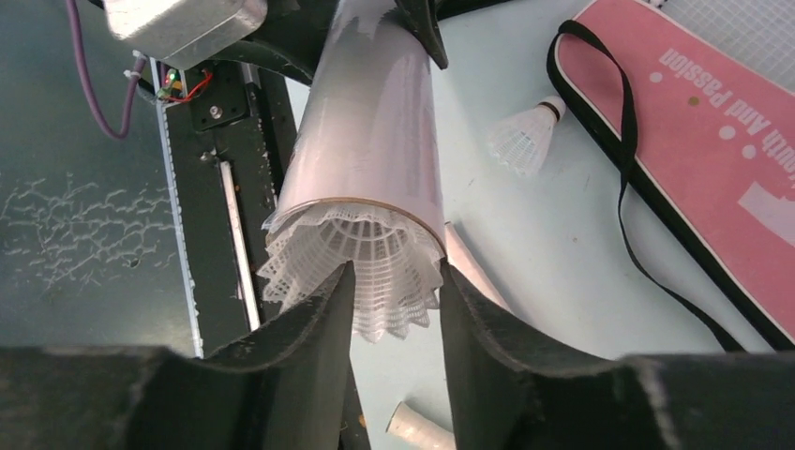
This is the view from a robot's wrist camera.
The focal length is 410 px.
**Which side edge of the frame is the white shuttlecock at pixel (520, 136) closest to: left or right?**
right

**If the centre marker had to be moved to sit on the pink cover at pixel (716, 114), should the marker go left or right?**
right

